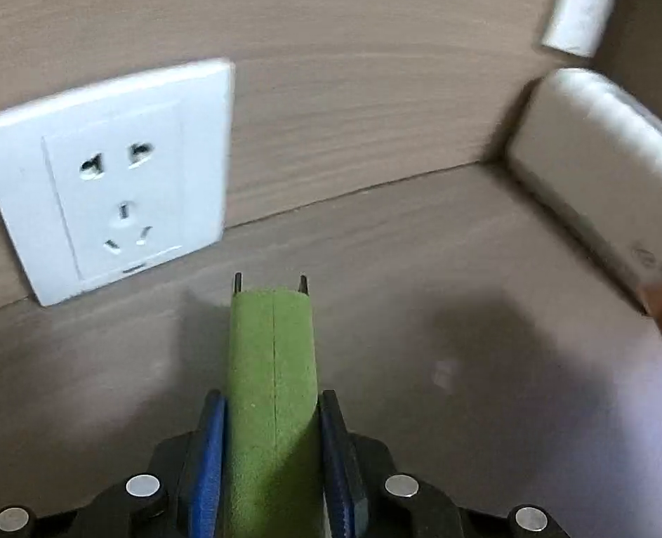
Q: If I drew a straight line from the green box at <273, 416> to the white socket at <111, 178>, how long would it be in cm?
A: ~9.1 cm.
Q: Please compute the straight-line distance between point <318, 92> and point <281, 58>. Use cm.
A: ~2.5 cm.
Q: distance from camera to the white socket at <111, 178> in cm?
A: ~12.5 cm.
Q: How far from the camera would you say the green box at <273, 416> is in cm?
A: ~10.1 cm.
